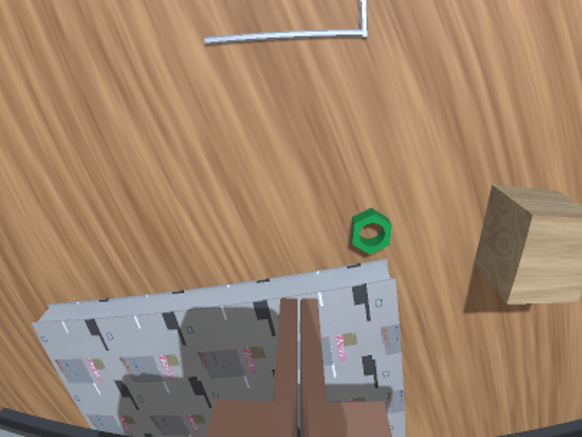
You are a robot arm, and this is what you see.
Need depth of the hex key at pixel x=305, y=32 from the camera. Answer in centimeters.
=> 18.4
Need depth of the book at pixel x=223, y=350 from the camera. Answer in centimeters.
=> 22.5
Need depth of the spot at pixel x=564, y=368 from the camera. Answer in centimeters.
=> 26.3
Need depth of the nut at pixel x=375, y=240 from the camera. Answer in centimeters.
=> 21.9
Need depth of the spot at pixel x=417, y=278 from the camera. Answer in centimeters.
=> 23.3
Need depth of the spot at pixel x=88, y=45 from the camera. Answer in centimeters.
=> 18.8
